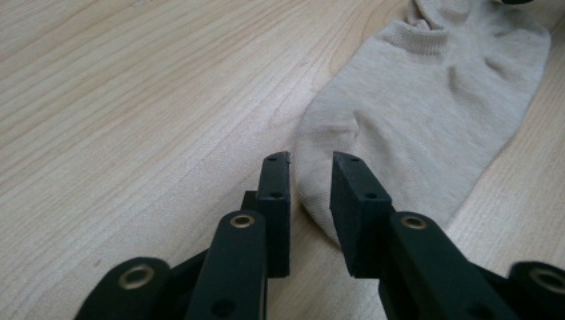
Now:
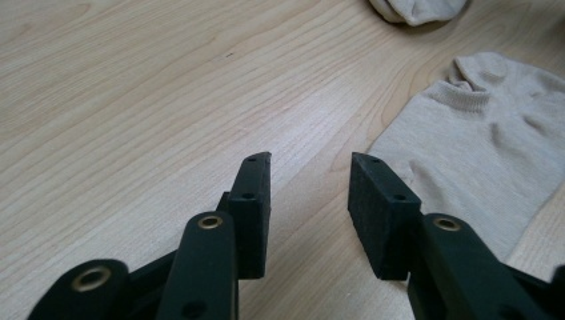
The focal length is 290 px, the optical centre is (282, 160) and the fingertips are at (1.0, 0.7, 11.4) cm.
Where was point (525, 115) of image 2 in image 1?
[486, 56]
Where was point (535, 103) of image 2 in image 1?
[498, 43]
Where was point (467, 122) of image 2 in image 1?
[423, 66]
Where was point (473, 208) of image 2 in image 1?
[423, 161]
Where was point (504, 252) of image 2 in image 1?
[453, 206]
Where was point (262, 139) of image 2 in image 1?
[192, 95]
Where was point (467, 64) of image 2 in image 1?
[426, 0]
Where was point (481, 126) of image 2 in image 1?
[438, 70]
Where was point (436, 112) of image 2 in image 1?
[390, 57]
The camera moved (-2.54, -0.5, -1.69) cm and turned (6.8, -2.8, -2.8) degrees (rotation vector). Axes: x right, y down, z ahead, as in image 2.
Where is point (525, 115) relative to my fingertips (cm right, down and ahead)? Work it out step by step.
In image 1: (486, 56)
Lens distortion: small
Corrected for the turn = (486, 56) rotated by (-6.8, 2.8, 2.8) degrees = (505, 101)
Parallax in x = 505 - 525 = -20 px
Pixels from centre = 505 - 282 = 223 px
Depth = (focal length × move right - pixels from centre × move ahead) / parallax = (290 × (-2.54) - 223 × (-1.69)) / (-20) = (-736.6 - (-376.87)) / (-20) = -359.73 / (-20) = 18.0 cm
Right of the camera = (x - centre x) × depth / focal length = (525 - 282) × 18.0 / 290 = 15.1 cm
Down from the camera = (y - centre y) × depth / focal length = (115 - 160) × 18.0 / 290 = -2.8 cm
From the fingertips = (right, down, depth) - fingertips = (15.1, -2.8, 18.0) - (1.0, 0.7, 11.4) = (14.1, -3.5, 6.6) cm
Would closing now pinch that exact spot? no
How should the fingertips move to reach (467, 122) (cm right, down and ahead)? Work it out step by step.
In image 1: (423, 66)
Lens distortion: small
Corrected for the turn = (423, 66) rotated by (-6.8, 2.8, 2.8) degrees = (440, 108)
Parallax in x = 440 - 467 = -27 px
Pixels from centre = 440 - 282 = 158 px
Depth = (focal length × move right - pixels from centre × move ahead) / parallax = (290 × (-2.54) - 158 × (-1.69)) / (-27) = (-736.6 - (-267.02)) / (-27) = -469.58 / (-27) = 17.4 cm
Right of the camera = (x - centre x) × depth / focal length = (467 - 282) × 17.4 / 290 = 11.1 cm
Down from the camera = (y - centre y) × depth / focal length = (122 - 160) × 17.4 / 290 = -2.3 cm
From the fingertips = (right, down, depth) - fingertips = (11.1, -2.3, 17.4) - (1.0, 0.7, 11.4) = (10.1, -3.0, 6.0) cm
Would closing now pinch that exact spot? no
